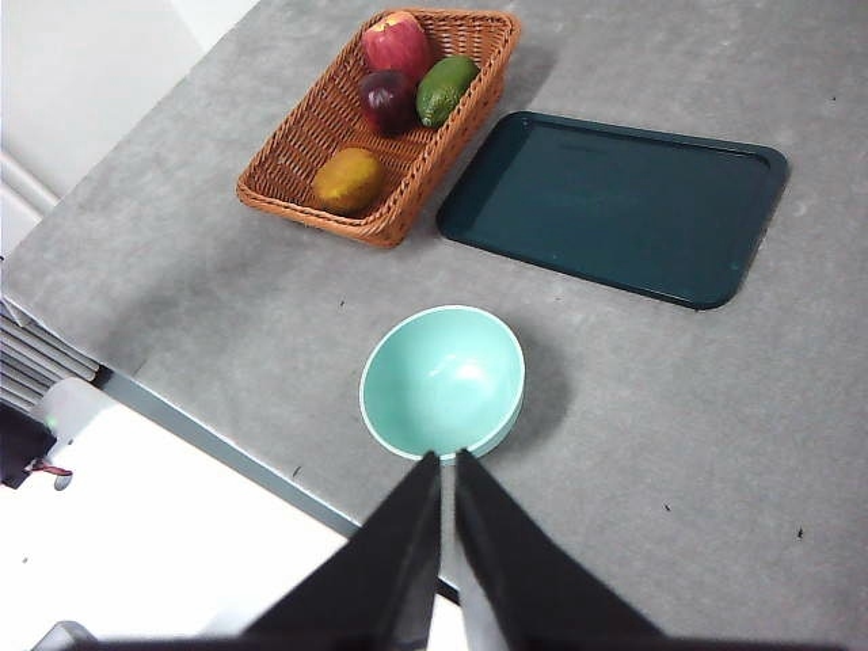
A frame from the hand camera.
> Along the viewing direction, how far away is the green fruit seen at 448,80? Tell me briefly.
The green fruit seen at 448,80 sits about 0.587 m away.
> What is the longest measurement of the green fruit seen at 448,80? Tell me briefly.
Approximately 0.074 m.
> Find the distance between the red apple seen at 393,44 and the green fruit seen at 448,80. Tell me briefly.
Straight line: 0.083 m.
